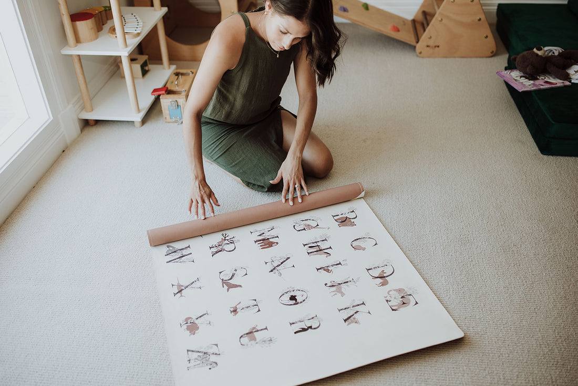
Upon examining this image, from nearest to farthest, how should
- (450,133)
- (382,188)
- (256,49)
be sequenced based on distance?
(256,49) < (382,188) < (450,133)

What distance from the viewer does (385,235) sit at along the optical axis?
56.0 inches

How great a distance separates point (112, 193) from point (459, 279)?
121 centimetres

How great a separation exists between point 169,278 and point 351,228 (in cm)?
59

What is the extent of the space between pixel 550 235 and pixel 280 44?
3.47ft

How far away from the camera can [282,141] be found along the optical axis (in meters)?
1.68

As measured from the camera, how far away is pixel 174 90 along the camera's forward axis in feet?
6.70

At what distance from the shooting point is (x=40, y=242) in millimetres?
1409

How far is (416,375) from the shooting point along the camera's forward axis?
1.06m

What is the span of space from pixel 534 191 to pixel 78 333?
5.16ft

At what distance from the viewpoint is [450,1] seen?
2.39 meters

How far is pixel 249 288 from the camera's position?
1.25 m

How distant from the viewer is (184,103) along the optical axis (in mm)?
1979

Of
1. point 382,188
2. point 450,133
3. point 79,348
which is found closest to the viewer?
point 79,348

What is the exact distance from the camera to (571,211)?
1540 millimetres

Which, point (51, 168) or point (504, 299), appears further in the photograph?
point (51, 168)

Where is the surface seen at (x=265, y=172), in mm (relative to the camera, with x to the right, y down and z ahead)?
(-83, -73, 1562)

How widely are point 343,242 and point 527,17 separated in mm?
1968

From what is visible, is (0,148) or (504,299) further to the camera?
(0,148)

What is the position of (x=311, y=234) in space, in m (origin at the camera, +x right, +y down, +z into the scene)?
(0.07, 0.13, 1.41)

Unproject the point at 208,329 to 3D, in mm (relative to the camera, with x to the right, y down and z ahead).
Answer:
(-207, 353, 1139)

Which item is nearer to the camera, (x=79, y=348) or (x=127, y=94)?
(x=79, y=348)

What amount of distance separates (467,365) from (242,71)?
1.05 metres
